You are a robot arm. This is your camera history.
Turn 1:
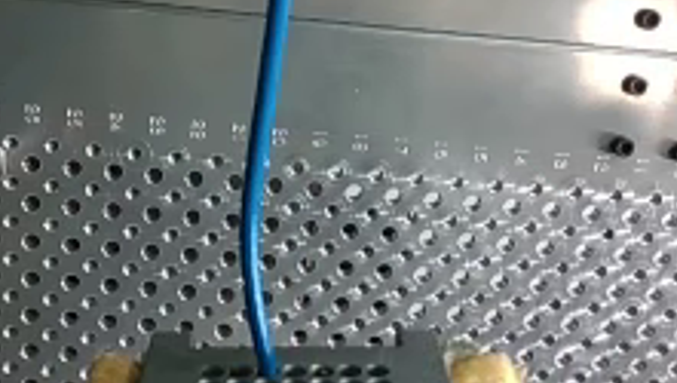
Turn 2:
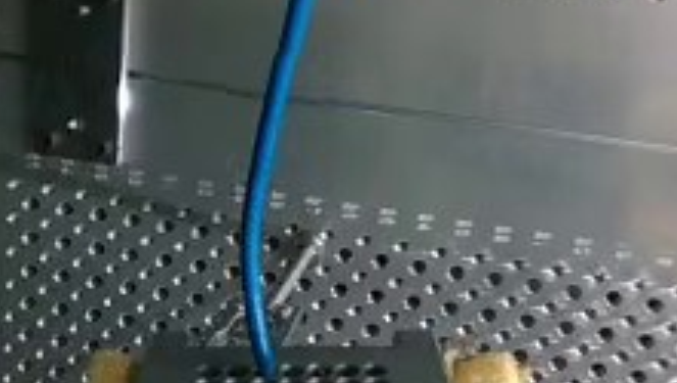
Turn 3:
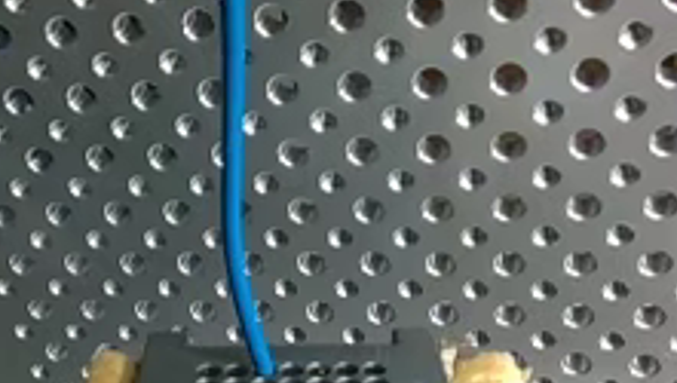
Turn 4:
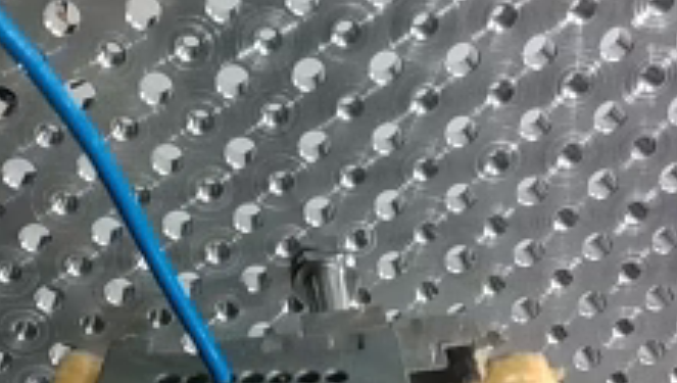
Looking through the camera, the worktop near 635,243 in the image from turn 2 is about 18.6 in away.
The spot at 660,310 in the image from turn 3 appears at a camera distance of 11.1 in.
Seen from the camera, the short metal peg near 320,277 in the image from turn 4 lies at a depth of 10.4 in.
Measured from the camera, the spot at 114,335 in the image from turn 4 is 10.7 in away.
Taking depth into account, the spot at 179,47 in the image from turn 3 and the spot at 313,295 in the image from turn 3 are 3.6 in apart.
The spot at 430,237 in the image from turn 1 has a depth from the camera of 18.6 in.
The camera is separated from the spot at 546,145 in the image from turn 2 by 18.5 in.
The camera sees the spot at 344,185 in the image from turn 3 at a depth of 10.7 in.
